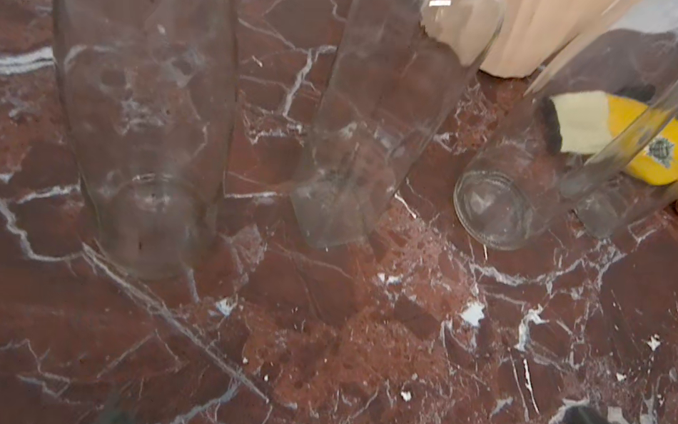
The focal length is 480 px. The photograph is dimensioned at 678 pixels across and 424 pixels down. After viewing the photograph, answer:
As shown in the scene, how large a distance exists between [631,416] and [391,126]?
0.273 meters

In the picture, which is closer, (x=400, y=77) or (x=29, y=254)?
(x=400, y=77)

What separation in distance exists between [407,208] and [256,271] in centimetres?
12.8

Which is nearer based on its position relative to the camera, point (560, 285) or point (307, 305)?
point (307, 305)

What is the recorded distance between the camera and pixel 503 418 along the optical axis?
0.321 m

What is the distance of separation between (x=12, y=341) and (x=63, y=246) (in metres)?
0.054

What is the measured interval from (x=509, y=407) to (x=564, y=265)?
129mm

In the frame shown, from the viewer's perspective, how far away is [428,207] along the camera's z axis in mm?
384

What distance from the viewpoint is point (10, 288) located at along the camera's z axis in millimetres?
274

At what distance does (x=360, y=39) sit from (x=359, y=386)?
0.194m

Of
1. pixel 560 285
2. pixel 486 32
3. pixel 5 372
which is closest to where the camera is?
pixel 486 32

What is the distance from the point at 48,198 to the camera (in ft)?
0.991

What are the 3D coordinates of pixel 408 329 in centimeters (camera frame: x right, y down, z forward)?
(4.7, 7.2, 33.1)

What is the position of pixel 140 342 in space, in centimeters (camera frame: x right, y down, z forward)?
(-11.1, 6.8, 28.1)

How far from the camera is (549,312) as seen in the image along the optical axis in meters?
0.370

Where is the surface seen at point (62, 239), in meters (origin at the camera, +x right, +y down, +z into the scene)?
(-0.165, 0.014, 0.293)

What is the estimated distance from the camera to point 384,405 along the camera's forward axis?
303 millimetres

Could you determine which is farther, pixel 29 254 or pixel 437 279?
pixel 437 279

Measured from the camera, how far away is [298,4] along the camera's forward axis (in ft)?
1.495

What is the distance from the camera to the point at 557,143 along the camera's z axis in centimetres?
31.2

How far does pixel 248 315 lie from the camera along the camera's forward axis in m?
0.305

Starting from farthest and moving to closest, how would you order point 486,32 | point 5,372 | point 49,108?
point 49,108 > point 5,372 > point 486,32

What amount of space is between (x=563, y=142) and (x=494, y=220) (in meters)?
0.085
